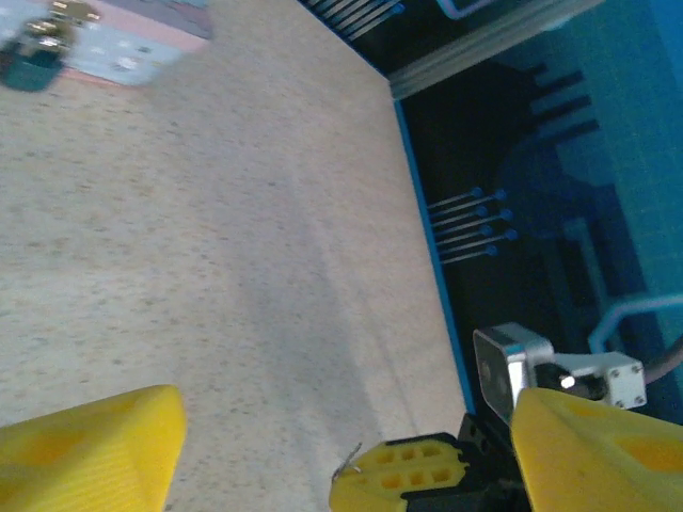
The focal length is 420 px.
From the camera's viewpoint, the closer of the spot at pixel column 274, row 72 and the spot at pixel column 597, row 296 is the spot at pixel column 274, row 72.
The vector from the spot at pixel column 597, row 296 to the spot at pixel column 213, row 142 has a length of 0.615 metres.
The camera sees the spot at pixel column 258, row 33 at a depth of 0.451 metres.
